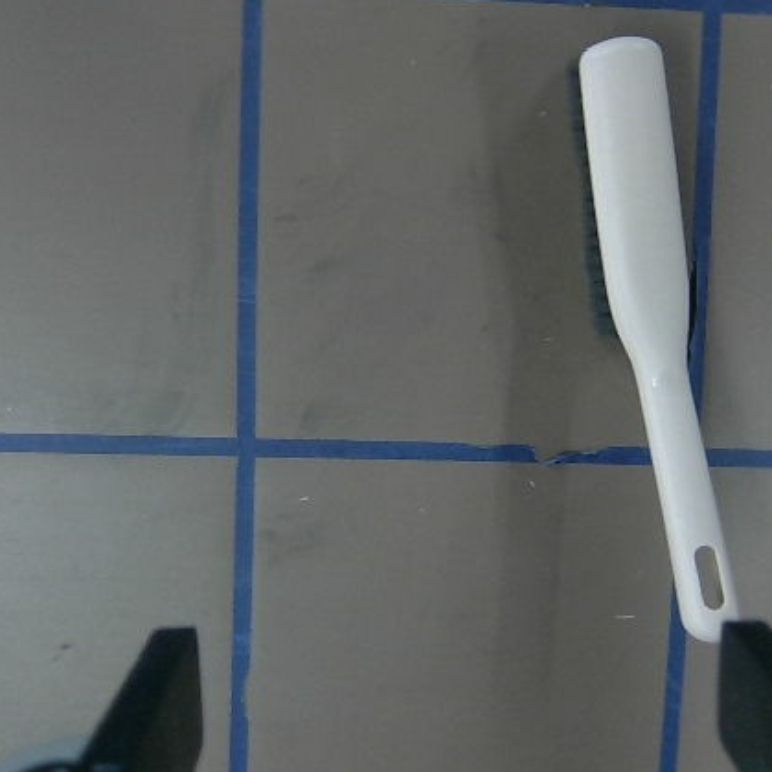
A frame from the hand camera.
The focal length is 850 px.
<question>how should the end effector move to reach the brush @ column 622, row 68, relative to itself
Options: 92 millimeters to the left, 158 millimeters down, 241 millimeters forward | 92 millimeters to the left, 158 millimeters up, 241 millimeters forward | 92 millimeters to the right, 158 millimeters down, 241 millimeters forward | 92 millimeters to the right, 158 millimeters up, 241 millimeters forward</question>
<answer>92 millimeters to the right, 158 millimeters up, 241 millimeters forward</answer>
